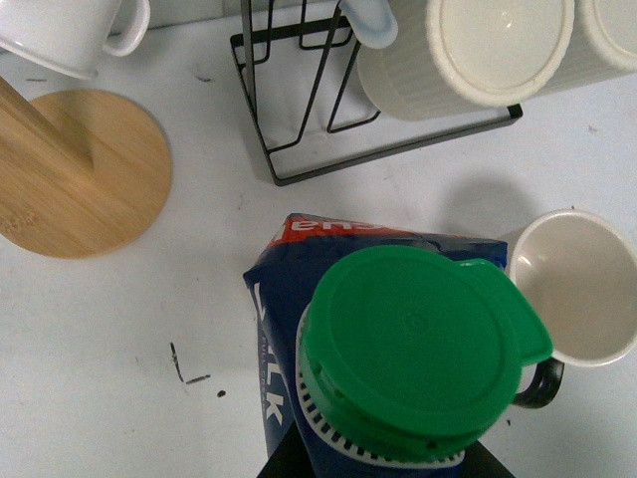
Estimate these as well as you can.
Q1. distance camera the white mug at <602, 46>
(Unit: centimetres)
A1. around 19.3cm

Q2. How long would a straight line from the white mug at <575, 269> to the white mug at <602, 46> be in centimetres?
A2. around 15.3cm

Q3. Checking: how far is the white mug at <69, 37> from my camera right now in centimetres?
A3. around 17.2cm

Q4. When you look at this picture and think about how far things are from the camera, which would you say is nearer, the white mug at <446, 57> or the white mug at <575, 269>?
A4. the white mug at <446, 57>

